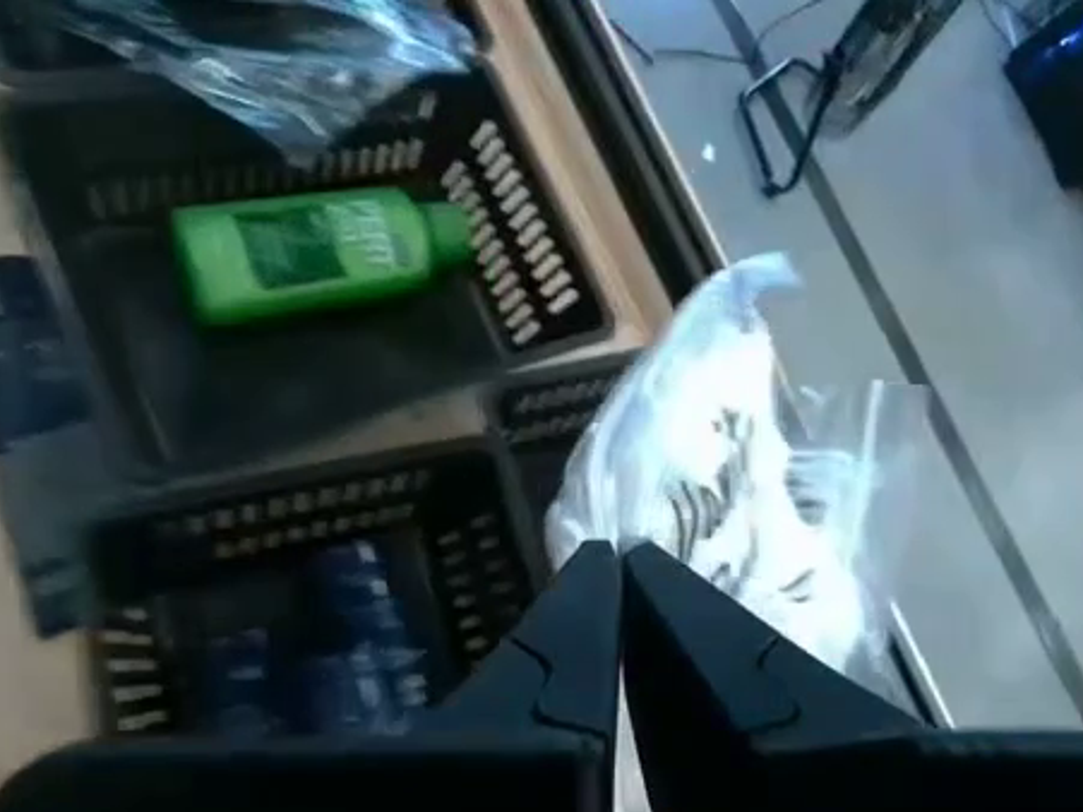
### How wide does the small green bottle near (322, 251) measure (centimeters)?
3.7 cm.

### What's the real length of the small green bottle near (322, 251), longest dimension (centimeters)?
9.5 cm.

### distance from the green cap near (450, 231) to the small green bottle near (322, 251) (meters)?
0.048 m.

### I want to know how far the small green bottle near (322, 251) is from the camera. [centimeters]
25.3 cm.

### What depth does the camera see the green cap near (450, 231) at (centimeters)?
28.0 cm.

